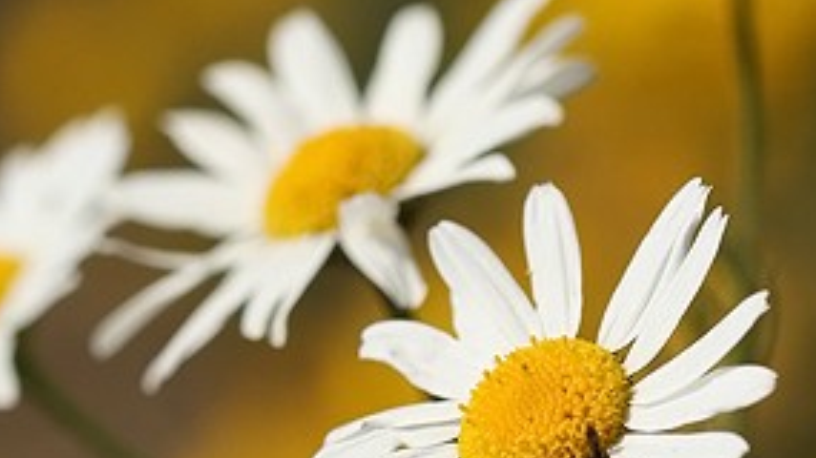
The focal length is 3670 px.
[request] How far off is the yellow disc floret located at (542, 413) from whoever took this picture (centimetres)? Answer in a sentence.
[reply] In camera coordinates, the yellow disc floret located at (542, 413) has a depth of 23.4 centimetres.
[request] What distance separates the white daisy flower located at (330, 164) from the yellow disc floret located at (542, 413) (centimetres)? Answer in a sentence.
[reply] The distance separating the white daisy flower located at (330, 164) and the yellow disc floret located at (542, 413) is roughly 4.3 centimetres.
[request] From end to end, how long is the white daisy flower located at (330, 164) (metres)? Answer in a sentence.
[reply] In the real world, the longest dimension of the white daisy flower located at (330, 164) is about 0.043 metres.
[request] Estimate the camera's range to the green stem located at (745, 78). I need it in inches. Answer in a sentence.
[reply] The green stem located at (745, 78) lies at roughly 11.1 inches from the camera.
